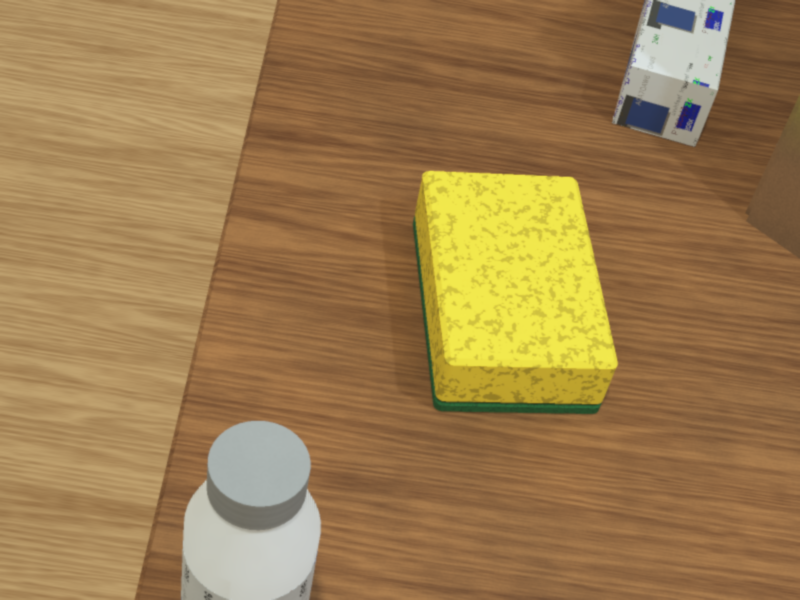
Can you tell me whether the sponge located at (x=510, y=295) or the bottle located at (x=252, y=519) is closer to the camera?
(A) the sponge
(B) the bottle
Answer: (B)
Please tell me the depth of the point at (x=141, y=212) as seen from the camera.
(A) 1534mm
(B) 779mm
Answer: (A)
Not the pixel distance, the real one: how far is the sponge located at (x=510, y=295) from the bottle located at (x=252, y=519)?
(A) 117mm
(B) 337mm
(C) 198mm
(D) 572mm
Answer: (C)
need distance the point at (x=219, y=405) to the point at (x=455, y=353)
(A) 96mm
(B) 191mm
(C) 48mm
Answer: (A)
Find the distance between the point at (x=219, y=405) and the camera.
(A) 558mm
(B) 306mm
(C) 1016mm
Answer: (A)
